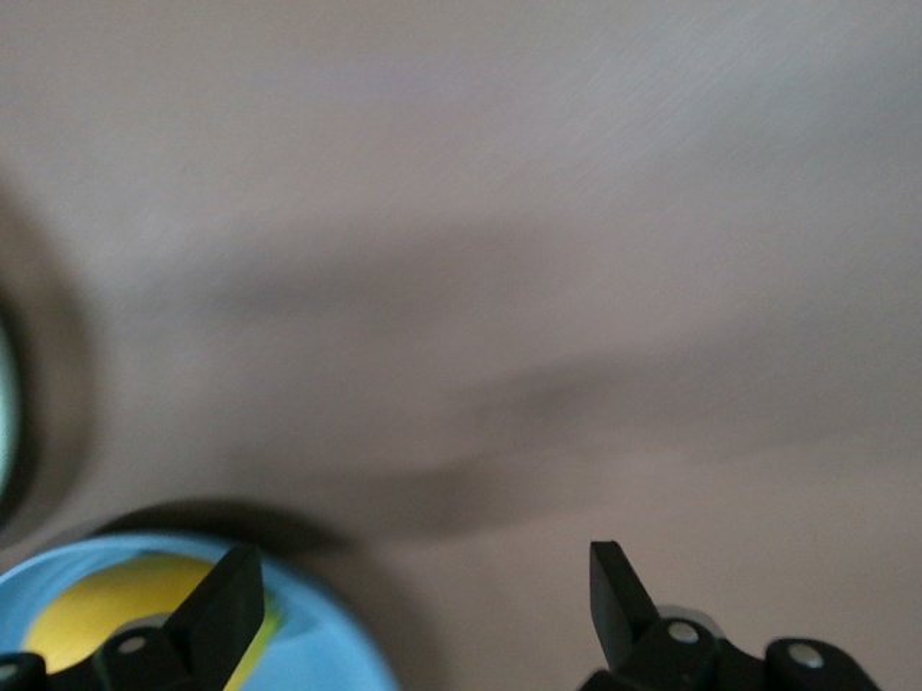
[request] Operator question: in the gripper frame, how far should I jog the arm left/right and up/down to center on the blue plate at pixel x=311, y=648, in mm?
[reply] left by 58 millimeters and down by 86 millimeters
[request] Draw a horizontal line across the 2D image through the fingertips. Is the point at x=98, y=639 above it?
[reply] no
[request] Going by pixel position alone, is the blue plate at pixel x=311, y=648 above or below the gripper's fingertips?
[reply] below
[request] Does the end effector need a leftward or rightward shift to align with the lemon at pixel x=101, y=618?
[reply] left
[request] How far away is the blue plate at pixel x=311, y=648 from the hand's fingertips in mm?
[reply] 129 millimeters
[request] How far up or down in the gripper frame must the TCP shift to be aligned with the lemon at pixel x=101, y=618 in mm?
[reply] down by 45 millimeters
